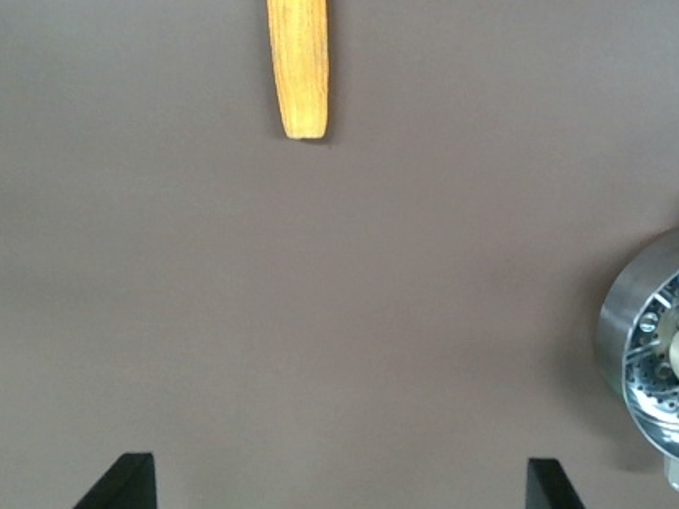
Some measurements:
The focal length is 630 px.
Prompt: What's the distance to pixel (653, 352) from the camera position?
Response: 64.6 cm

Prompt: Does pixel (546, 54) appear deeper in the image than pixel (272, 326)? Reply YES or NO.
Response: NO

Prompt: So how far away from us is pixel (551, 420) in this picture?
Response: 67.8 cm

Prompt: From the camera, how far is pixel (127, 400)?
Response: 70.1 cm

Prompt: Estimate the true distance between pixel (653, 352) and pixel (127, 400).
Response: 56.7 cm

